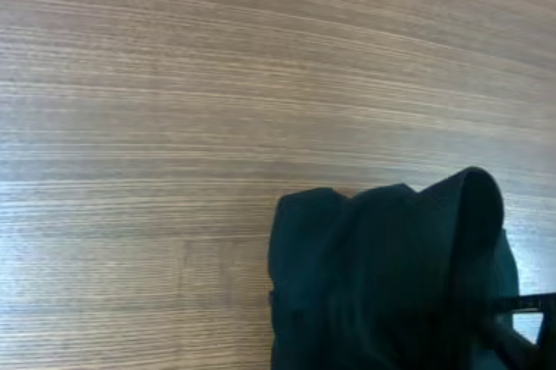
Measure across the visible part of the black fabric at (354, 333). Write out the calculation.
Actual size ≈ 14.6 cm
Edges: (274, 333), (474, 333)
Size in pixels = 474 − 274 = 200 px
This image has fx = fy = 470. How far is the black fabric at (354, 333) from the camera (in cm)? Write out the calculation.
Depth = focal length × actual size / size in pixels = 470 × 14.6 / 200 = 34.3 cm
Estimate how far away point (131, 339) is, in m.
0.331
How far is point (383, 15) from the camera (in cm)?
40.9
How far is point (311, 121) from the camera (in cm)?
38.3
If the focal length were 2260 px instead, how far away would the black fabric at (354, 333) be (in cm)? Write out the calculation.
Depth = focal length × actual size / size in pixels = 2260 × 14.6 / 200 = 165.0 cm
